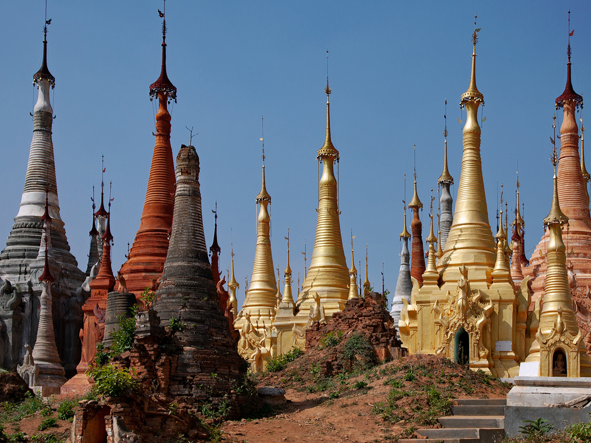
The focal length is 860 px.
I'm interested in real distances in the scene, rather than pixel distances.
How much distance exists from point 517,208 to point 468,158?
12917 mm

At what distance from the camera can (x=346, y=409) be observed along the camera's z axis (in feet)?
70.6

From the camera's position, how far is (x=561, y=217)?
2886cm

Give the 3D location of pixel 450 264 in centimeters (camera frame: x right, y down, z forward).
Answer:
(550, 152, 3044)

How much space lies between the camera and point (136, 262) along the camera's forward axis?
30755 mm

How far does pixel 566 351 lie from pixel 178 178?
1291cm

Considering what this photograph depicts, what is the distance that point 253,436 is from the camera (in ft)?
60.1

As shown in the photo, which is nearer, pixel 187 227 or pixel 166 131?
pixel 187 227

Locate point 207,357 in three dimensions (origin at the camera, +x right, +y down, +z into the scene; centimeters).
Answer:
(-213, 327, 2085)

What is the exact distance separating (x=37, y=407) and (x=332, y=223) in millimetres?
17732

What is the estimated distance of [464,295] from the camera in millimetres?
28864

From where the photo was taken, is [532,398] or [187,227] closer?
[532,398]

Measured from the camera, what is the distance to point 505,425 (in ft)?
48.4

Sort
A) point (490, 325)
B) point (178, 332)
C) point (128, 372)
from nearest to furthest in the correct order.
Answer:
point (128, 372) < point (178, 332) < point (490, 325)

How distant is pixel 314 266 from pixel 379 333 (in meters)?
8.93

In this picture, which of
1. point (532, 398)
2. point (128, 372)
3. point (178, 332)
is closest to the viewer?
point (532, 398)

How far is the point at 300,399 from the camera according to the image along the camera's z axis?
79.9 feet

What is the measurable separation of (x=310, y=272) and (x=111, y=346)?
15072 mm

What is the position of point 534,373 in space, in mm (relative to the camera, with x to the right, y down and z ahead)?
(6035, 3851, 21606)

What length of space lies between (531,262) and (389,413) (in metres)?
17.0

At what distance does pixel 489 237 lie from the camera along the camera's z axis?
3089 cm

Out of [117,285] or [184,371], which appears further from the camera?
[117,285]

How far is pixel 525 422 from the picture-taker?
14131 millimetres
